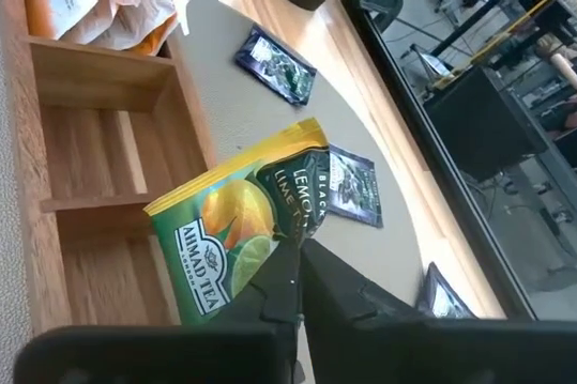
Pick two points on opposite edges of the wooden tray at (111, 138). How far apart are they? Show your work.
True span: about 7.6 cm
Edges: (17, 169), (211, 150)
Apparent span = sqrt((211 - 17)^2 + (169 - 150)^2) = 195 px
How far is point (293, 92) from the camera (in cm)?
31.0
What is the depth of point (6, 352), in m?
0.13
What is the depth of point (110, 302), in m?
0.15
